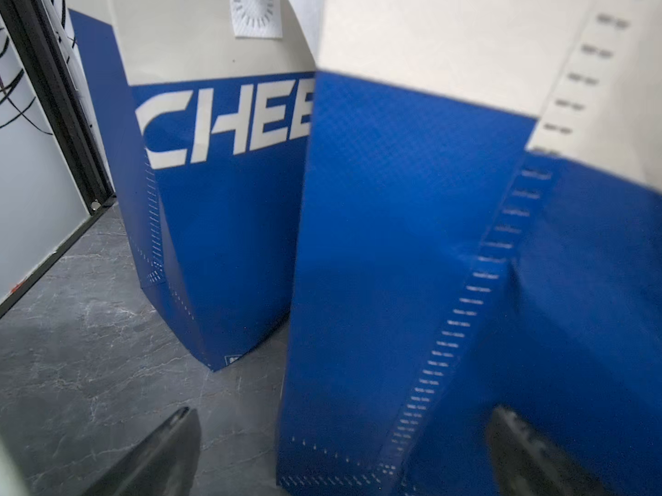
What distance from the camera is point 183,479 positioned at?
0.087 metres

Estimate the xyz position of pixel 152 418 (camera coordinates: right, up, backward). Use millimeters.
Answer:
(-116, -104, -206)

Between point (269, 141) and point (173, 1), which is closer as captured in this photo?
point (173, 1)

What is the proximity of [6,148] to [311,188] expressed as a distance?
45.2cm

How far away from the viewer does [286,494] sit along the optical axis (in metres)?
0.176

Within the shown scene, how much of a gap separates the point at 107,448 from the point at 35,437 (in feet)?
0.153

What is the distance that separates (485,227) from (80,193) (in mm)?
552

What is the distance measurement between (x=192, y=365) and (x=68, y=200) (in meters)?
0.352

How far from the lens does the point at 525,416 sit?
0.085m

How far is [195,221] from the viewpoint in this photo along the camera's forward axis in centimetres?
16.1

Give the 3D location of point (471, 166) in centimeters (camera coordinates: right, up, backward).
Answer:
(3.0, 1.7, -6.5)

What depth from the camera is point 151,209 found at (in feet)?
0.539

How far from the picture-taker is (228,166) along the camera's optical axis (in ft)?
0.516

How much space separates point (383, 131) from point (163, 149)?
109 mm

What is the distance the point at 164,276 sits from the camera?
8.02 inches

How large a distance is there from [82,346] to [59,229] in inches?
9.96

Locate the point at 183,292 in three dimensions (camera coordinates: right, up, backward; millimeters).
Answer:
(-87, -25, -187)

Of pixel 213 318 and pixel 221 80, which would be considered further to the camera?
pixel 213 318

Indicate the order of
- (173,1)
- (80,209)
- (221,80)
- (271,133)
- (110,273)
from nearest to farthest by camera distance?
(173,1), (221,80), (271,133), (110,273), (80,209)

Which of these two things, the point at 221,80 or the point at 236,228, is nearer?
the point at 221,80

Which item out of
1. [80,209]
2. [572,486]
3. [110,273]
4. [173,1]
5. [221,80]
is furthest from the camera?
[80,209]

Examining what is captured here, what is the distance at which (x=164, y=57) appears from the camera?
119 mm

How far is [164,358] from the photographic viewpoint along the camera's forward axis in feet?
0.787
